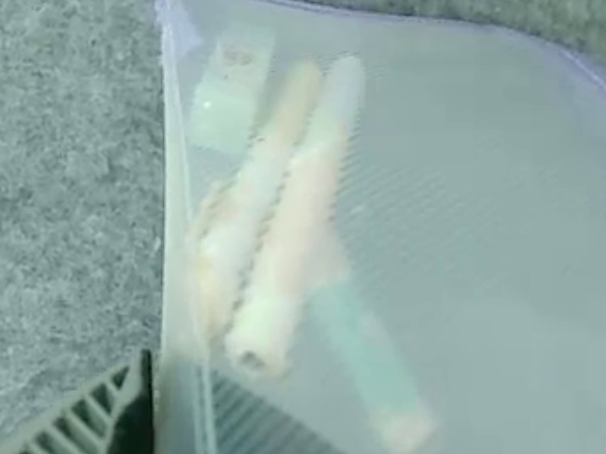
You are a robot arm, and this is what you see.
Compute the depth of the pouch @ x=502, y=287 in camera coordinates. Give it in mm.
194 mm
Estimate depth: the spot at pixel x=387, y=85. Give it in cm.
19.6 cm
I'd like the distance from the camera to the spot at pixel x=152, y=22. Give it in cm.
24.4 cm
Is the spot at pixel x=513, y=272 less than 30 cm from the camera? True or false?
true
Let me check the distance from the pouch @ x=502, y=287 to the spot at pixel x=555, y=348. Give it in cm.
1.8 cm
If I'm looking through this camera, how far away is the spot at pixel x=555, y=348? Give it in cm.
19.0 cm
